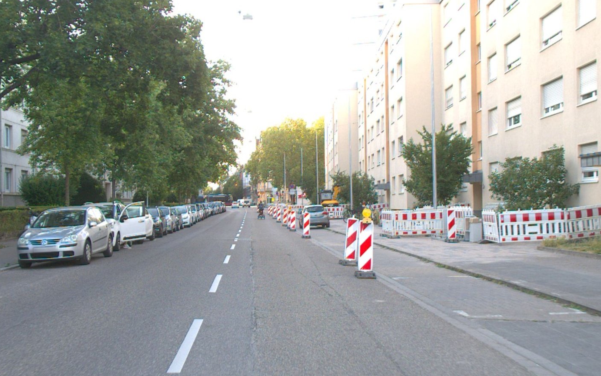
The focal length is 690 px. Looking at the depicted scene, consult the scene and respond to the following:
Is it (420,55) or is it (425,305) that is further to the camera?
(420,55)

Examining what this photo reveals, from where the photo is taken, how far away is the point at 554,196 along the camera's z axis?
2890cm

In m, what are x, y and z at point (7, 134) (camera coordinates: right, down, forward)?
(-21.49, -3.72, 49.54)

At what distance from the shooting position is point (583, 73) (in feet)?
86.4

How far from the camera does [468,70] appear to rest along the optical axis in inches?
1674

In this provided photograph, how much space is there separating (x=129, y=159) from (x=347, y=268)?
32.8 m

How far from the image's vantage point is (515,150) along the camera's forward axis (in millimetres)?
33790

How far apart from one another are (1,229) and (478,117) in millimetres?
27232

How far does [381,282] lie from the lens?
45.5ft

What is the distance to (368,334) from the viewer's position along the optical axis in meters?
8.43

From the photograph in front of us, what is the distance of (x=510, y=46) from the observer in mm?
34907

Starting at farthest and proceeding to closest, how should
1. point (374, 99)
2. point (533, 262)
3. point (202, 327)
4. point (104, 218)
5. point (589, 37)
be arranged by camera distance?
point (374, 99)
point (589, 37)
point (104, 218)
point (533, 262)
point (202, 327)

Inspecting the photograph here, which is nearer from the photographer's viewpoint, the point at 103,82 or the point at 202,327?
the point at 202,327

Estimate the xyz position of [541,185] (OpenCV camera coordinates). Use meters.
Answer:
(9.27, -0.07, 26.84)

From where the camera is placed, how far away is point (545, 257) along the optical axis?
17.9 meters

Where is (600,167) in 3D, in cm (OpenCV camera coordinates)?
(1053, -68, 2462)

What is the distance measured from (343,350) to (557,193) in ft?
68.5

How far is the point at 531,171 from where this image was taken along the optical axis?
26.8 metres

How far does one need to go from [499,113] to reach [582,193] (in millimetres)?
10909

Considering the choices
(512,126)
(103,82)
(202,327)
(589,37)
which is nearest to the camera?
(202,327)

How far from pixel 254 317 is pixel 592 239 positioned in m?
13.8

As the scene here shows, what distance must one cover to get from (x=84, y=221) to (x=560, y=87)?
20.0 meters

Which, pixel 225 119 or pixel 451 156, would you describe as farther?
pixel 225 119
